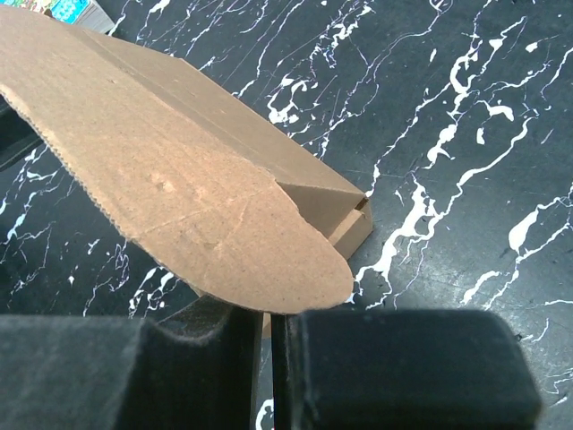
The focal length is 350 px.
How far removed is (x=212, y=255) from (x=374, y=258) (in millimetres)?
164

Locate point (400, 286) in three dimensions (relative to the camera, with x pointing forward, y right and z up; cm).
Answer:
(21.9, 7.1, -4.2)

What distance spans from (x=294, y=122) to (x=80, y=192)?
8.28 inches

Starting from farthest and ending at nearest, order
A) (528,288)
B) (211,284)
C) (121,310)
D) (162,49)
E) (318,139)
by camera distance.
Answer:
1. (162,49)
2. (121,310)
3. (318,139)
4. (528,288)
5. (211,284)

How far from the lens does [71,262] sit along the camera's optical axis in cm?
30.8

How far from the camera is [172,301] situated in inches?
10.52

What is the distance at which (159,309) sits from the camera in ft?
0.883

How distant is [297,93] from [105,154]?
0.206m

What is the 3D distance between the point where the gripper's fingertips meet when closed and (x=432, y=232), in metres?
0.122

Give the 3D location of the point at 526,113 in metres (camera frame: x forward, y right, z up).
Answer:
(0.218, 0.150, 0.066)

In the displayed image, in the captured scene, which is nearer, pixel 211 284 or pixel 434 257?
pixel 211 284

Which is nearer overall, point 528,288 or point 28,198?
point 528,288

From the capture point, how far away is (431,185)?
0.742 feet

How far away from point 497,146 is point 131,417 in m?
0.245

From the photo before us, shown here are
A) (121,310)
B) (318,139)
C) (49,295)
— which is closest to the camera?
(318,139)

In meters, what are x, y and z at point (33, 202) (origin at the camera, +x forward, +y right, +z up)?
(0.341, -0.248, 0.016)

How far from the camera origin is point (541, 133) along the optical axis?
213 mm

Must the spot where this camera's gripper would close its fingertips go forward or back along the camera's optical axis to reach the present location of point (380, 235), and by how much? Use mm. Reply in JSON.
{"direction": "forward", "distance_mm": 80}

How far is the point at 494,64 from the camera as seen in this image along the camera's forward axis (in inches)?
9.08

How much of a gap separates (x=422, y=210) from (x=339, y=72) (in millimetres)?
123

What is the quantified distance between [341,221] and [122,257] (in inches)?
7.67

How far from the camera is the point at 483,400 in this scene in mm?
29

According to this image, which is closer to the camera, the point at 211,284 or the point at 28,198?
the point at 211,284

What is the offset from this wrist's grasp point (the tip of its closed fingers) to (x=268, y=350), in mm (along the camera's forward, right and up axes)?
(88, -5, -72)

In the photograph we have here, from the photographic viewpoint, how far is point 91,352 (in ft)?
0.103

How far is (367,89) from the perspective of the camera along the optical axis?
0.256 m

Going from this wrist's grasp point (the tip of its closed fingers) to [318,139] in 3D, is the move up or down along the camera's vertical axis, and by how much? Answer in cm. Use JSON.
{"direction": "up", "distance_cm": 7.5}
